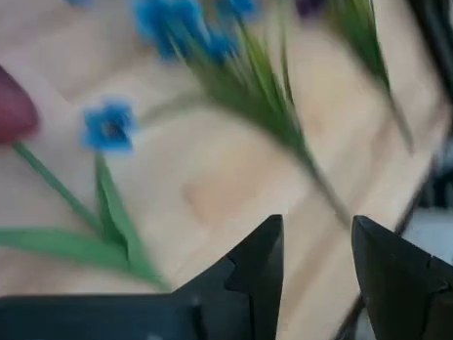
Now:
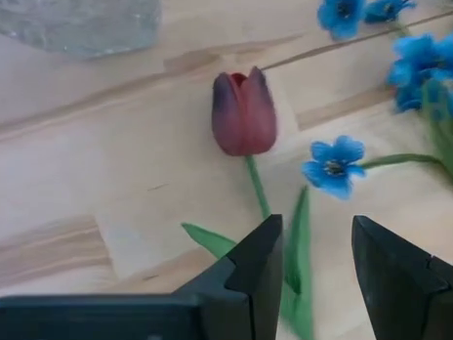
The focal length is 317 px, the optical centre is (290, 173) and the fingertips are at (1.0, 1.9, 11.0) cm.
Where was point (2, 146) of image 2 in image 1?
out of view
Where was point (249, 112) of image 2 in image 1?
out of view
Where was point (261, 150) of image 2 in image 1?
[26, 133]
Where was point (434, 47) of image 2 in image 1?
[164, 2]
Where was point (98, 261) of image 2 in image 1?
out of view
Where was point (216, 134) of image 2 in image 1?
out of view
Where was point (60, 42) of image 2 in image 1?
out of view
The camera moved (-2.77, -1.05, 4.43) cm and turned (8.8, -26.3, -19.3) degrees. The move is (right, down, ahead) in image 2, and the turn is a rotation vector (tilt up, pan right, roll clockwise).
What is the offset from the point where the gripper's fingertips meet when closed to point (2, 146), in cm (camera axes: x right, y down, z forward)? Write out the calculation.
In image 1: out of view, so can't triangulate
Depth by eye ~ 16.2 cm
Right of the camera ~ -14.9 cm
Down from the camera ~ -1.4 cm
Offset = (right, down, depth) - fingertips = (-14.9, -1.4, 16.2) - (1.0, 1.9, 11.0) = (-15.9, -3.3, 5.2) cm
Between the fingers? no
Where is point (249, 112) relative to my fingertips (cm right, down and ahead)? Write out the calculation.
In image 1: out of view, so can't triangulate
Depth by eye ~ 15.8 cm
Right of the camera = (x - centre x) * depth / focal length = (249 - 290) * 15.8 / 317 = -2.0 cm
Down from the camera = (y - centre y) * depth / focal length = (112 - 173) * 15.8 / 317 = -3.0 cm
Offset = (right, down, depth) - fingertips = (-2.0, -3.0, 15.8) - (1.0, 1.9, 11.0) = (-3.0, -4.9, 4.8) cm
Between the fingers? no
